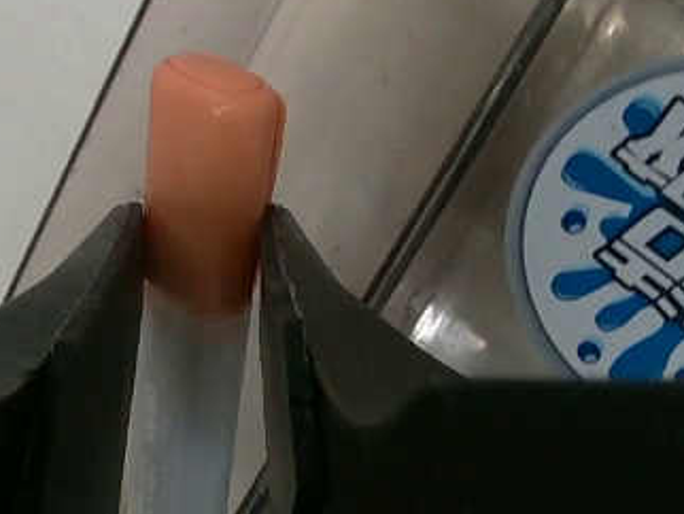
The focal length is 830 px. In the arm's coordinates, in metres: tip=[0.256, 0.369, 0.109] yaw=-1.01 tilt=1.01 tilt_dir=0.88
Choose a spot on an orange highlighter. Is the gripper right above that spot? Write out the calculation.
Orange highlighter: at (217, 117)
Where the gripper would land: (203, 227)
Gap right in the image: about 0.014 m
Gap up in the image: about 0.018 m
Image right, in the arm's axes = (cos(yaw), sin(yaw)) = (cos(-1.01), sin(-1.01)) = (0.532, -0.847)
Image up, in the arm's axes = (-sin(yaw), cos(yaw)) = (0.847, 0.532)
Move = gap right * image right + gap up * image up = 0.014 * (0.532, -0.847) + 0.018 * (0.847, 0.532) = (0.023, -0.002) m
New position = tip + move = (0.256, 0.369) + (0.023, -0.002) = (0.279, 0.367) m
Length of the move = sqrt(0.023^2 + (-0.002)^2) = 0.023 m
Lined up (within 0.02 m)? 0.023 >= 0.02, so no
